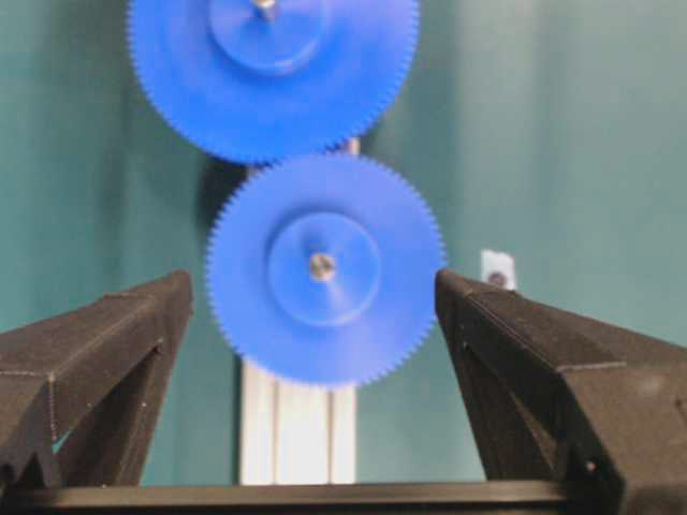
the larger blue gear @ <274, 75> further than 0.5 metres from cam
no
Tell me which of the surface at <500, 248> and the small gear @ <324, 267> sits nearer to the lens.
the small gear @ <324, 267>
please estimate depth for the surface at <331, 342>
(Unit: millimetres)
344 millimetres
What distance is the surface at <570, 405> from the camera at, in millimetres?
96 millimetres
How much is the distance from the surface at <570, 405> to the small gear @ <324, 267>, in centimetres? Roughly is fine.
23 centimetres
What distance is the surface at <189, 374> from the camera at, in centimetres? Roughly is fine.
40 centimetres
